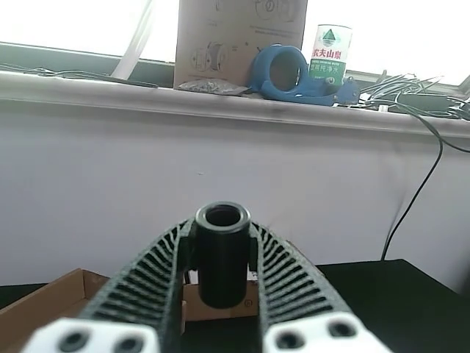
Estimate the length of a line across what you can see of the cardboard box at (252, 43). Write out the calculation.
Actual size ≈ 19.6 cm
Edges: (177, 43), (301, 43)
Apparent size = 301 - 177 = 124 px
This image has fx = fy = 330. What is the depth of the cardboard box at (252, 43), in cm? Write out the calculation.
Depth = focal length × actual size / apparent size = 330 × 19.6 / 124 = 52.2 cm
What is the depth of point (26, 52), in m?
0.54
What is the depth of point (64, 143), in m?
0.43
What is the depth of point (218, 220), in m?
0.13
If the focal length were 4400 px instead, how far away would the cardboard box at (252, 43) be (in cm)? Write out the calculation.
Depth = focal length × actual size / apparent size = 4400 × 19.6 / 124 = 695.5 cm
